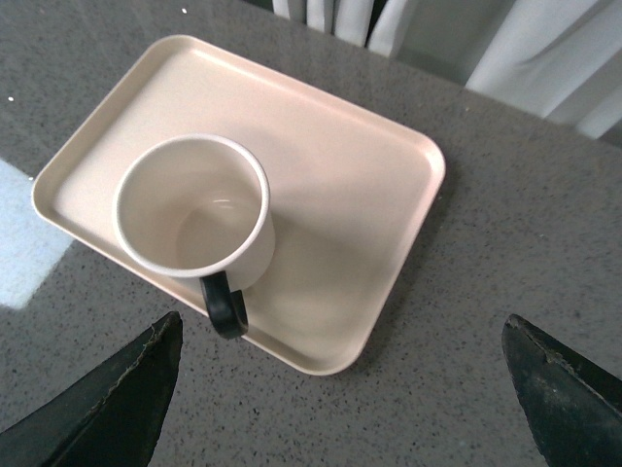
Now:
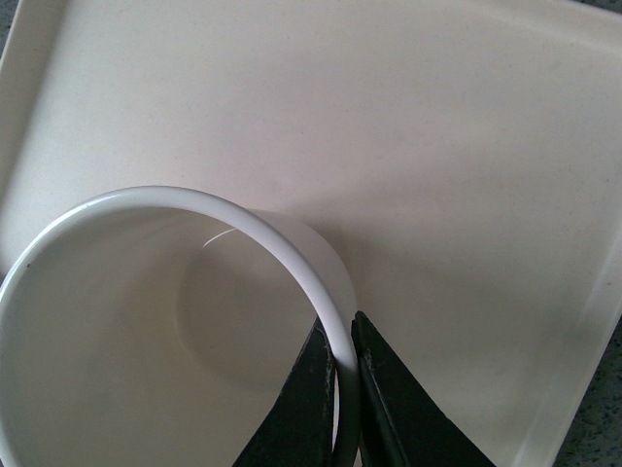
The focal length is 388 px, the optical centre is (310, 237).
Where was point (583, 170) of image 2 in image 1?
[395, 194]
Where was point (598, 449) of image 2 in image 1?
[399, 344]
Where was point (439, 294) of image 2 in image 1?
[317, 247]
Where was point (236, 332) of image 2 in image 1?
[198, 256]
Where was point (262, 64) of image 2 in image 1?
[241, 127]
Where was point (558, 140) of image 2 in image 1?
[384, 179]
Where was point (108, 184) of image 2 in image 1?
hidden
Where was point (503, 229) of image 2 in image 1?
[354, 217]
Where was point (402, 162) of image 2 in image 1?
[306, 180]
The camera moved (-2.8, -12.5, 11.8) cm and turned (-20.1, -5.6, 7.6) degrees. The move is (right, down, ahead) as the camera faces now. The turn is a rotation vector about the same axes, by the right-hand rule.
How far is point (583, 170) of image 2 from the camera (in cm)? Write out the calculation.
Same point in image 1: (395, 194)
Lens distortion: small
Corrected for the turn = (395, 194) rotated by (20.1, 5.6, -7.6) degrees = (431, 25)
Shift in x = 431 - 583 = -152 px
Pixels from centre = 431 - 310 = 121 px
Depth = (focal length * move right - pixels from centre * move ahead) / shift = (388 * (-2.8) - 121 * 11.8) / (-152) = (-1086.4 - 1427.8) / (-152) = -2514.2 / (-152) = 16.5 cm
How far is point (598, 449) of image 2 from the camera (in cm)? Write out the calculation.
Same point in image 1: (399, 344)
Lens distortion: small
Corrected for the turn = (399, 344) rotated by (20.1, 5.6, -7.6) degrees = (442, 191)
Shift in y = 191 - 449 = -258 px
Pixels from centre = 191 - 237 = -46 px
Depth = (focal length * move down - pixels from centre * move ahead) / shift = (388 * (-12.5) - (-46) * 11.8) / (-258) = (-4850 - (-542.8)) / (-258) = -4307.2 / (-258) = 16.7 cm
